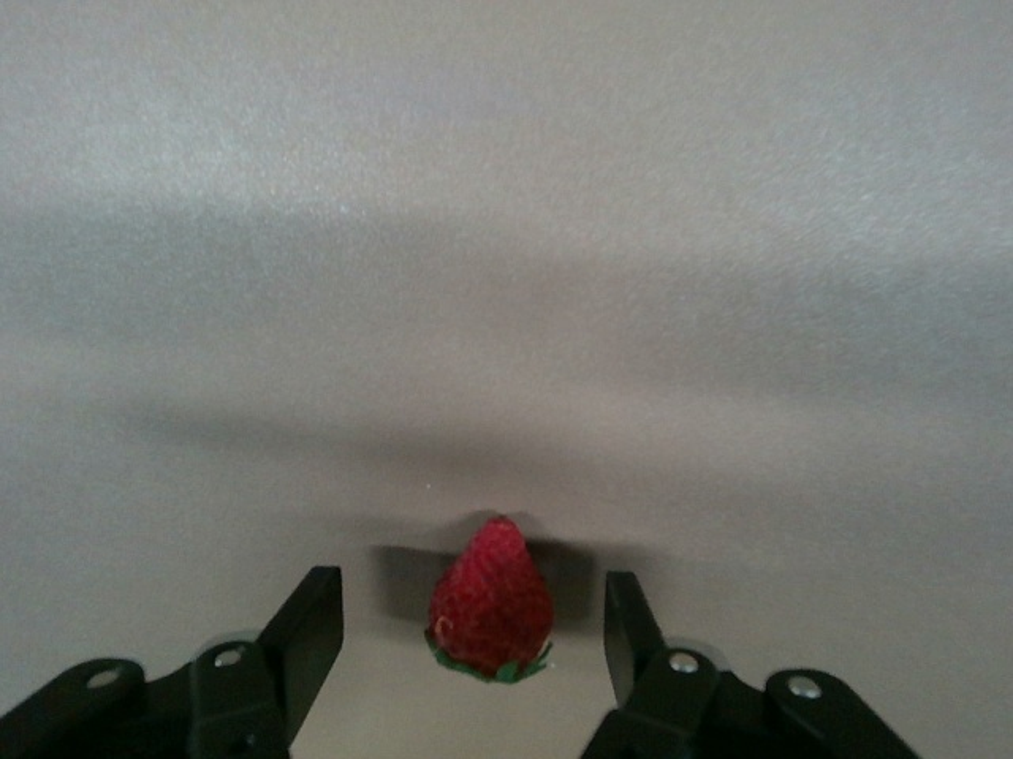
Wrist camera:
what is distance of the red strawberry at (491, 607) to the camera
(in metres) 0.141 m.
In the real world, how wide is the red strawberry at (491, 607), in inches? 1.1 in.
